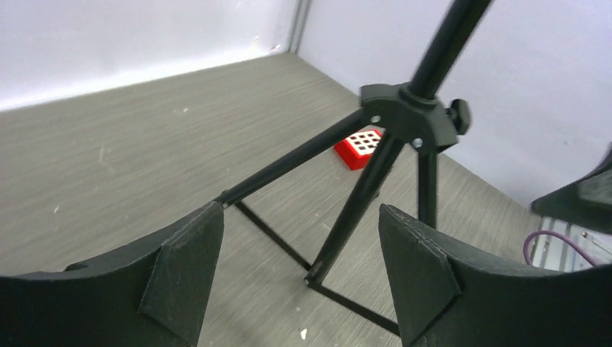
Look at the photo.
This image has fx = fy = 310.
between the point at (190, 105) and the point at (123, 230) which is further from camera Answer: the point at (190, 105)
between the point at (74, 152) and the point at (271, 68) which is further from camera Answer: the point at (271, 68)
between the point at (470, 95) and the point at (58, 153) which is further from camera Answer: the point at (470, 95)
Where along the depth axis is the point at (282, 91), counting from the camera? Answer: 27in
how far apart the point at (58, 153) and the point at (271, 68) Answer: 19in
